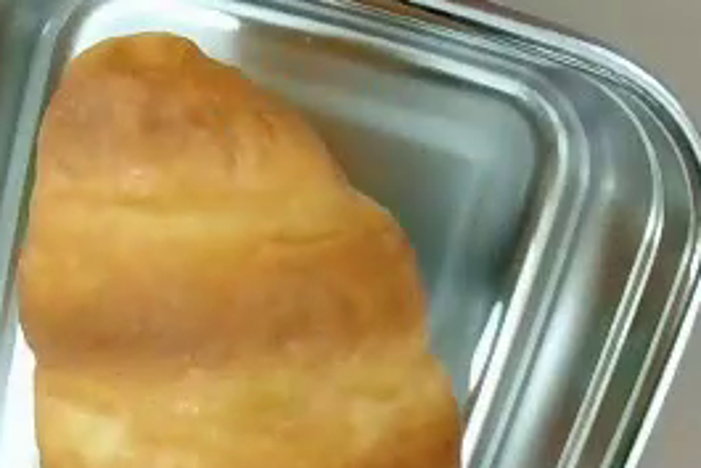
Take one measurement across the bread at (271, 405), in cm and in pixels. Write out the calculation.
Real span ≈ 4.3 cm
Edge pixels: (41, 444), (446, 377)
Apparent span = √((446 − 41)² + (444 − 377)²) = 411 px
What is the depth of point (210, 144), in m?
0.096
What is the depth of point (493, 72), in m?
0.174
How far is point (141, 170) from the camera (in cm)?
9.5
